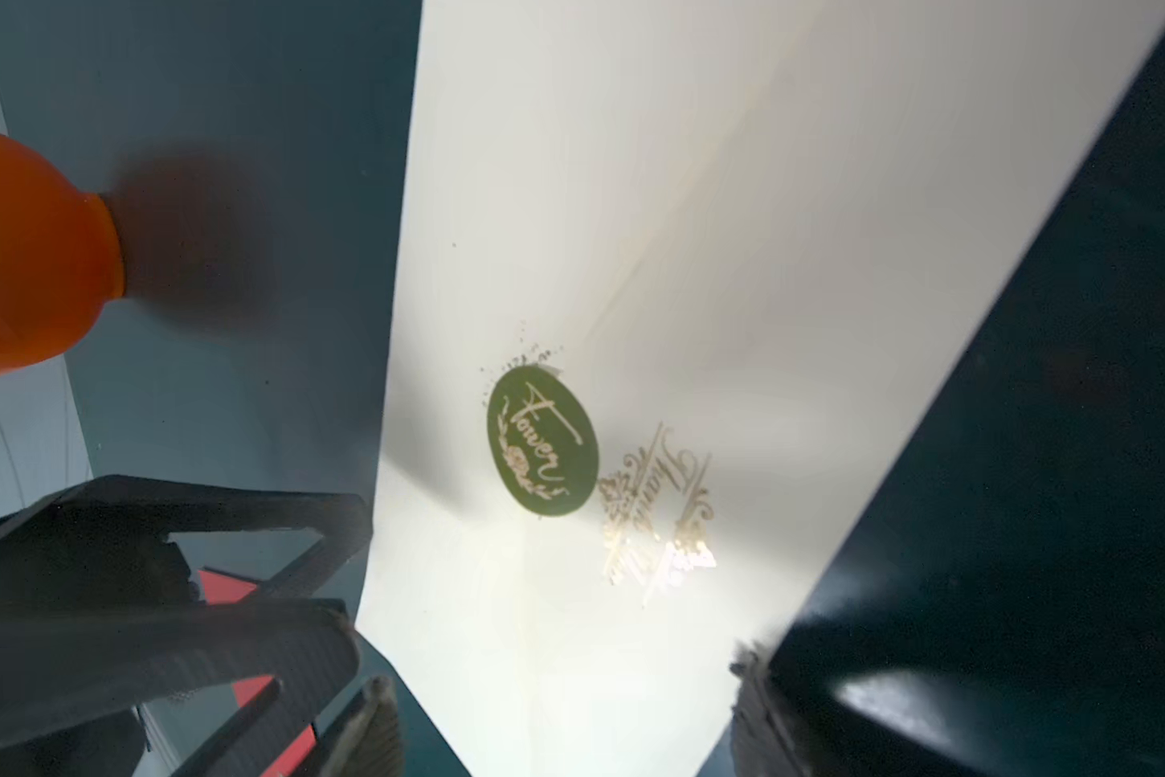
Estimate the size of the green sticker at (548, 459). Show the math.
Real span ≈ 3.0 cm
Endpoints: (517, 367), (566, 512)
Span in pixels = √((566 − 517)² + (512 − 367)²) = 153 px
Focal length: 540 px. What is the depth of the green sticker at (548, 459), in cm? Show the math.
Distance = focal length × real span / span in pixels = 540 × 3.0 / 153 = 10.6 cm
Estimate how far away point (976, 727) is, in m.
0.073
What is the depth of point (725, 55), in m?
0.076
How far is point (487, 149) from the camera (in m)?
0.107
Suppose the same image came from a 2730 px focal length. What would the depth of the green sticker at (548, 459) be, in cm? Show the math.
Distance = focal length × real span / span in pixels = 2730 × 3.0 / 153 = 53.5 cm
